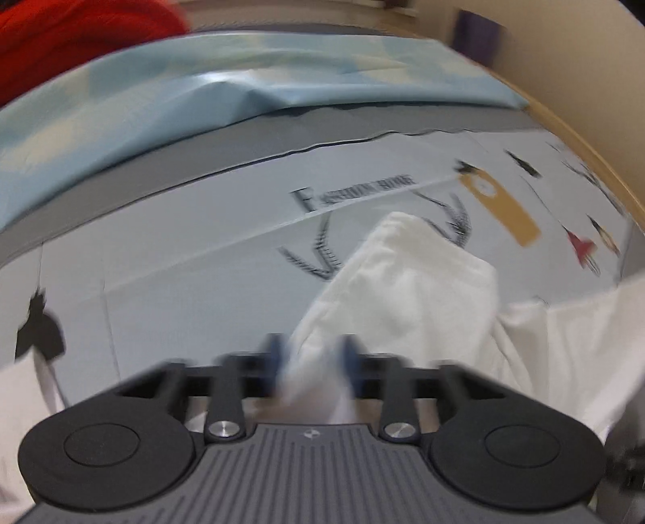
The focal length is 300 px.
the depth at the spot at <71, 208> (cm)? 22.3cm
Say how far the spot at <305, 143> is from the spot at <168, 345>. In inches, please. 9.6in
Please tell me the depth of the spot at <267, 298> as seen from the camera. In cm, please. 19.6cm
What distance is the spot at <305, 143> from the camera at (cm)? 30.8cm
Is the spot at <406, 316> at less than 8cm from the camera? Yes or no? no
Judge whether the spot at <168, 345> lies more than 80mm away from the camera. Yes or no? yes
